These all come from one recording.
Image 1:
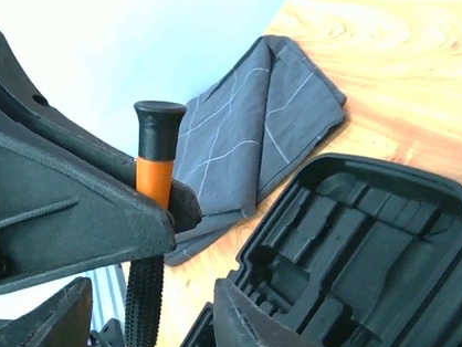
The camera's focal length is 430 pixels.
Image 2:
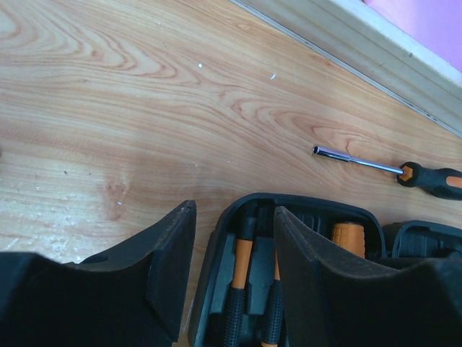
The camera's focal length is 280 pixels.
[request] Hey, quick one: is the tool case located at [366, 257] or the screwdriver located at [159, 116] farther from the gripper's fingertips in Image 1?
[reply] the tool case
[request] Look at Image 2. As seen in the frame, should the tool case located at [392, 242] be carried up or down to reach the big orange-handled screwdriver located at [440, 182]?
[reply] up
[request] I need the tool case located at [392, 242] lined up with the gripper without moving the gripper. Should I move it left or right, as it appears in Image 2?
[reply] left
